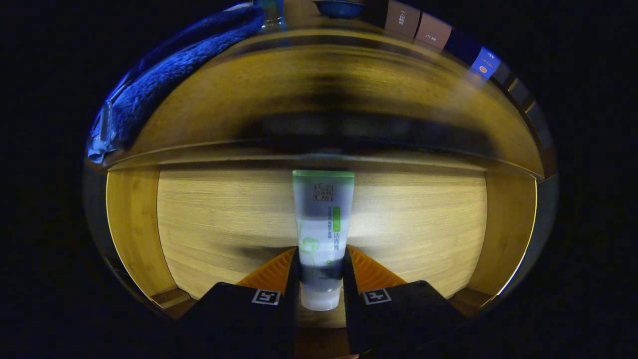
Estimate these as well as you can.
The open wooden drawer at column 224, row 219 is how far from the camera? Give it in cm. 15.0 cm
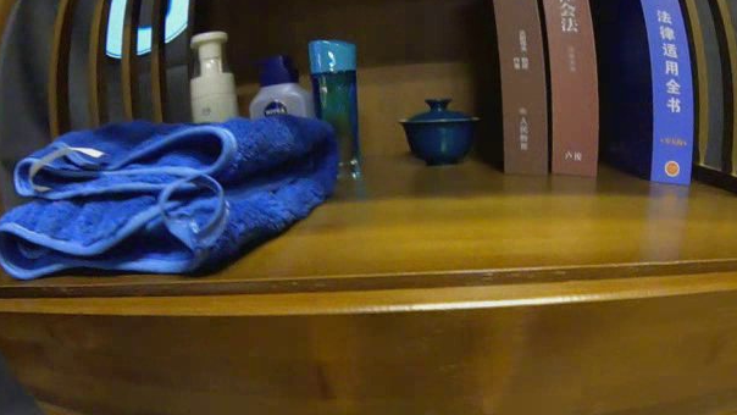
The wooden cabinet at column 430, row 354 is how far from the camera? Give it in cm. 11.3 cm
